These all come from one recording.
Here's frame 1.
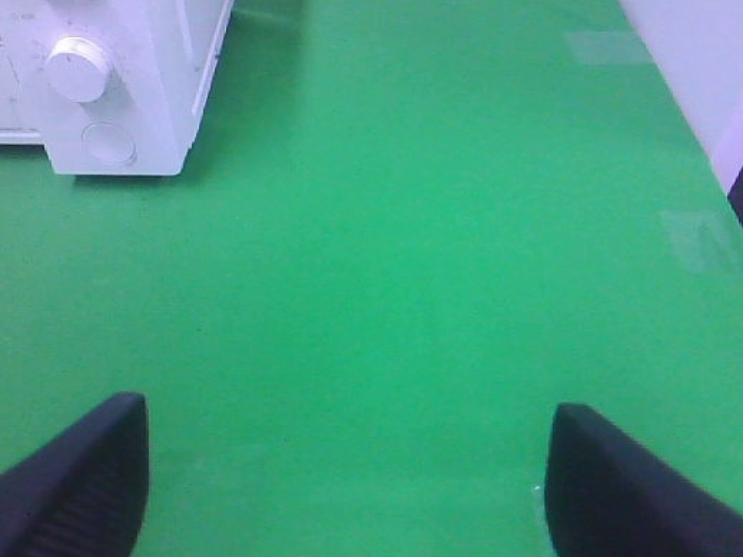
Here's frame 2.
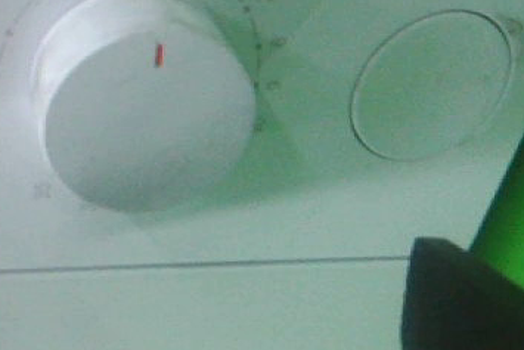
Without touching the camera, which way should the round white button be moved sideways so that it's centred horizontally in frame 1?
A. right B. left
A.
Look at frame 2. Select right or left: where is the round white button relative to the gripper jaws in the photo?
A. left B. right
B.
